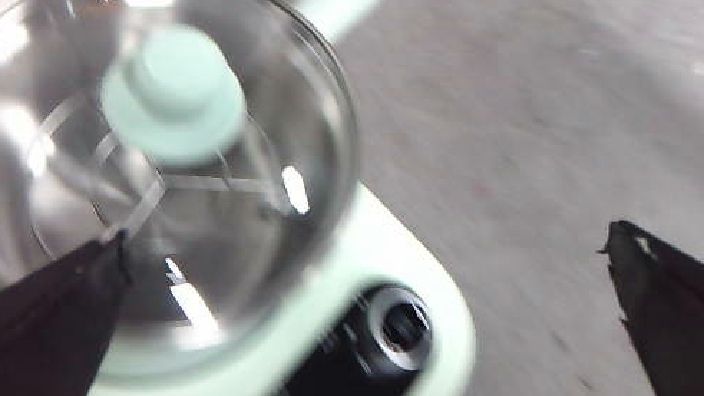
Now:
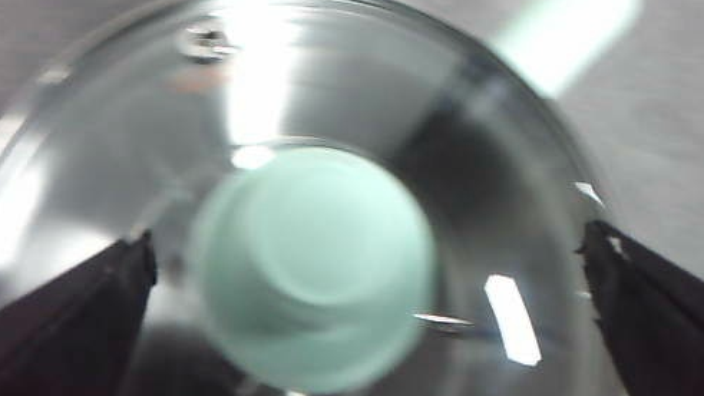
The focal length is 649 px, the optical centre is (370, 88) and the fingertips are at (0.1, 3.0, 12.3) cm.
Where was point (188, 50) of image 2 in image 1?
out of view
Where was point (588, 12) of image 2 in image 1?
out of view
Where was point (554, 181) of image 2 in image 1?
[324, 82]
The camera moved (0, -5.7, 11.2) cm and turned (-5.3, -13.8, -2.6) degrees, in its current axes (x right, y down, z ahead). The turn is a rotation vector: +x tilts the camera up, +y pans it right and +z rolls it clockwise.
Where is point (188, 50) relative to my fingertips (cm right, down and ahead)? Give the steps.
Same point in image 1: out of view, so can't triangulate
Depth by eye ≈ 16.8 cm
Right of the camera = (x − centre x) × depth ÷ focal length = (188 − 370) × 16.8 ÷ 649 = -4.7 cm
Down from the camera = (y − centre y) × depth ÷ focal length = (50 − 88) × 16.8 ÷ 649 = -1.0 cm
Offset = (right, down, depth) − fingertips = (-4.7, -1.0, 16.8) − (0.1, 3.0, 12.3) = (-4.8, -4.0, 4.5) cm
Would closing now pinch that exact spot? no
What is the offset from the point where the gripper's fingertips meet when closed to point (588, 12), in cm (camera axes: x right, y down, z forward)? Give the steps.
Same point in image 1: out of view, so can't triangulate
Depth by eye ≈ 22.6 cm
Right of the camera = (x − centre x) × depth ÷ focal length = (588 − 370) × 22.6 ÷ 649 = 7.6 cm
Down from the camera = (y − centre y) × depth ÷ focal length = (12 − 88) × 22.6 ÷ 649 = -2.6 cm
Offset = (right, down, depth) − fingertips = (7.6, -2.6, 22.6) − (0.1, 3.0, 12.3) = (7.5, -5.6, 10.3) cm
Would closing now pinch that exact spot? no
